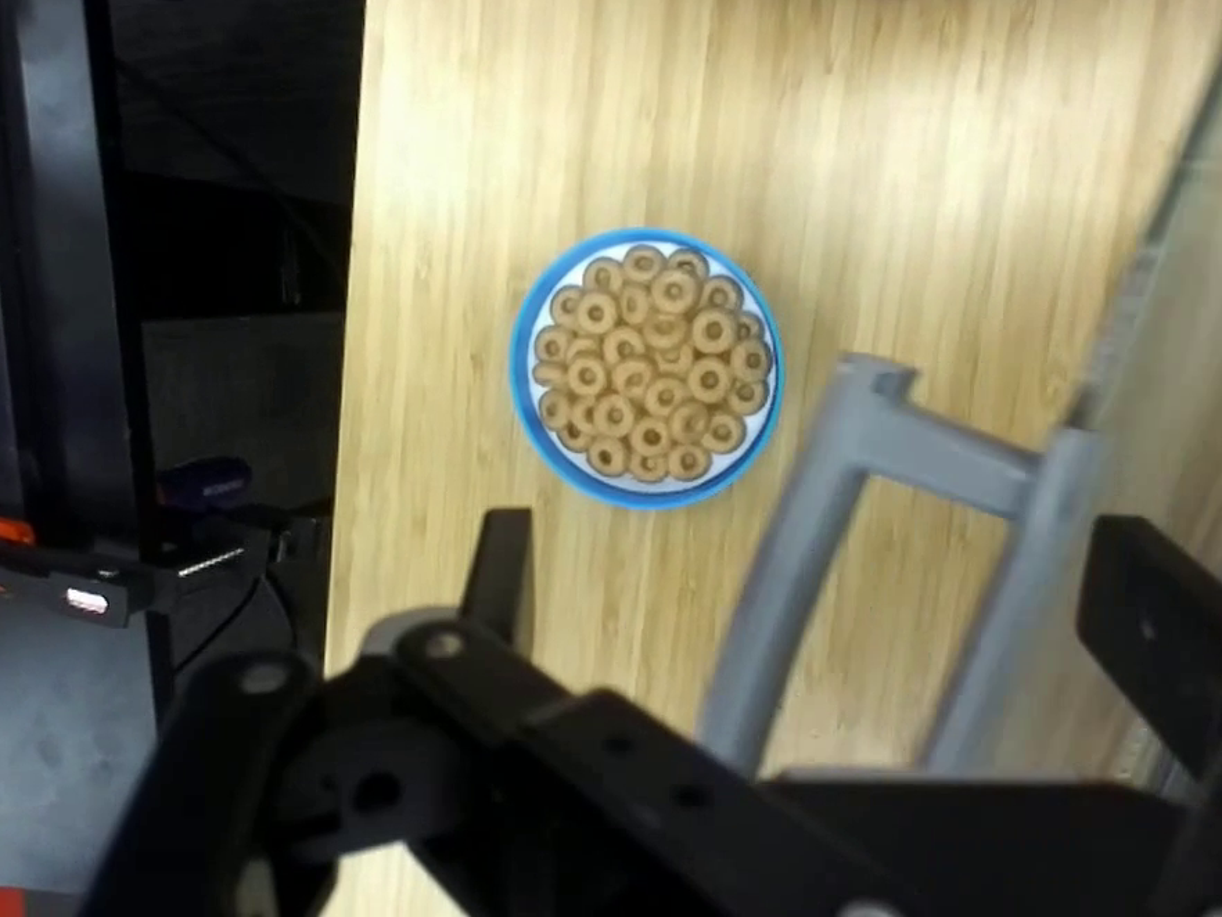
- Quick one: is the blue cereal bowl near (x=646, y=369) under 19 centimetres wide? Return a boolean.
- true
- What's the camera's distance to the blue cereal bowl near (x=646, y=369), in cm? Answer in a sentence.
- The camera is separated from the blue cereal bowl near (x=646, y=369) by 35.8 centimetres.
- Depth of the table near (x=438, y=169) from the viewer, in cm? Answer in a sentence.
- From where the picture was taken, the table near (x=438, y=169) is about 41.0 centimetres away.
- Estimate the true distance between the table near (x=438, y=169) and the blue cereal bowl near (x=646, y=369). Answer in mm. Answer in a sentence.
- As the crow flies, the table near (x=438, y=169) to the blue cereal bowl near (x=646, y=369) is 128 millimetres.
